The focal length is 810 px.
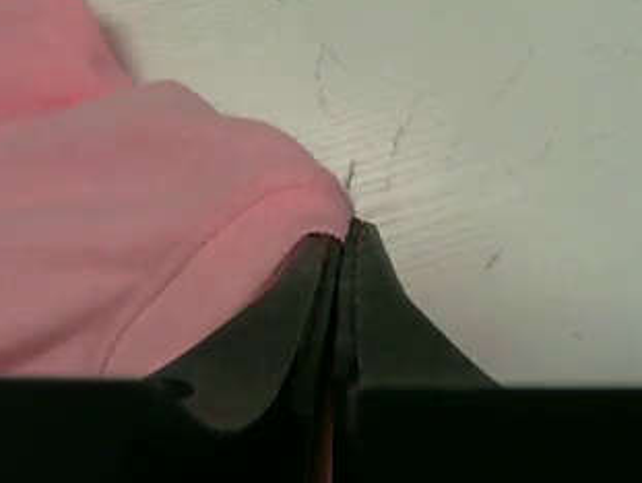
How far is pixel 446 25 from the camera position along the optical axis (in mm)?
305

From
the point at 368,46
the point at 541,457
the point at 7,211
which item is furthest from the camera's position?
the point at 368,46

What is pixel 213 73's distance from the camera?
1.010 ft

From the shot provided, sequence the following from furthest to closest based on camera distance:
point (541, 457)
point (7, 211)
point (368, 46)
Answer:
1. point (368, 46)
2. point (7, 211)
3. point (541, 457)

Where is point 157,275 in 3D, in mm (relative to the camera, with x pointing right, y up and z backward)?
(-53, -10, -270)

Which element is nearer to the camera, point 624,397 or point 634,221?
point 624,397

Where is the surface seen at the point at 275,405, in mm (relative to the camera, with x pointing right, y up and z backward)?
(-4, -14, -71)

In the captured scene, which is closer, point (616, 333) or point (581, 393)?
point (581, 393)

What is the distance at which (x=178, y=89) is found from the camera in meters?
0.29

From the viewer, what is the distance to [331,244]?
0.13 meters

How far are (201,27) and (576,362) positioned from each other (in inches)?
7.40

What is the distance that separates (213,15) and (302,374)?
0.25 m

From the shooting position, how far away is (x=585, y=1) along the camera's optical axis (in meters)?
0.30

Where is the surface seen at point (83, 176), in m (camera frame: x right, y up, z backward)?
(-0.080, 0.022, -0.279)

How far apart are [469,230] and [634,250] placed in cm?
6.1

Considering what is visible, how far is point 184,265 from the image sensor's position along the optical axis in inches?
10.58

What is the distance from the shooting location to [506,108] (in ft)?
0.98

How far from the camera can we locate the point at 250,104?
1.005 ft

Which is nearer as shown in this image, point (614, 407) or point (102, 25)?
point (614, 407)

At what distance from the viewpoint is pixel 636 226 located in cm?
29.3

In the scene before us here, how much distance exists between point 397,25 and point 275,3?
48 mm

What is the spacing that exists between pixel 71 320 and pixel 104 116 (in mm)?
69

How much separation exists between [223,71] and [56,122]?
2.52 inches
